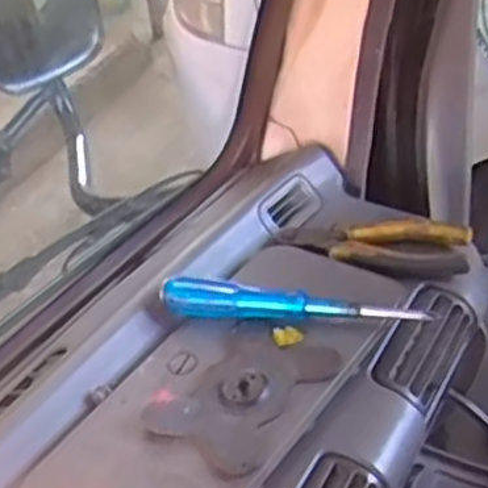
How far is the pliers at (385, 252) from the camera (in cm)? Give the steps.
Edges: (273, 241), (463, 250)
True size across the line of sight ≈ 15.0 cm
Size in the image = √((463 - 273)² + (250 - 241)²) = 190 px
Focal length ≈ 840 px
Distance = focal length × true size / size in the image = 840 × 15.0 / 190 = 66.3 cm
